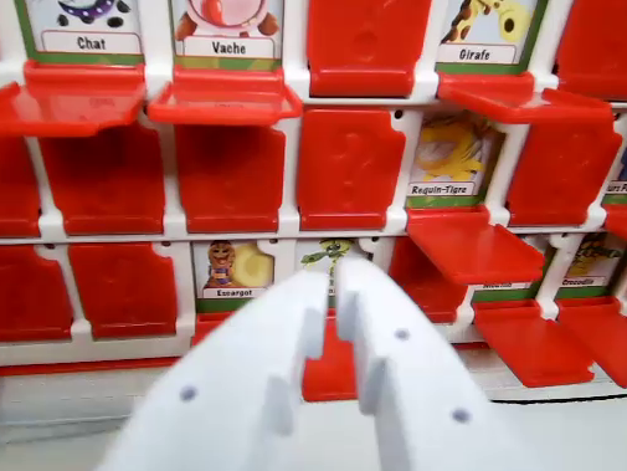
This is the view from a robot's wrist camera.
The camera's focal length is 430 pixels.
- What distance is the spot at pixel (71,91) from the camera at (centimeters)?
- 8.8 centimeters
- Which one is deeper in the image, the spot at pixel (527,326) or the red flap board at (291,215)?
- the spot at pixel (527,326)
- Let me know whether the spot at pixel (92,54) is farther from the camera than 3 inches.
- yes
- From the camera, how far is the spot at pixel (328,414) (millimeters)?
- 174 millimeters
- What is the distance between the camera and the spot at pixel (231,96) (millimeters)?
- 90 millimeters
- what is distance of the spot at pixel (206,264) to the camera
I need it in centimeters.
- 13.4 centimeters
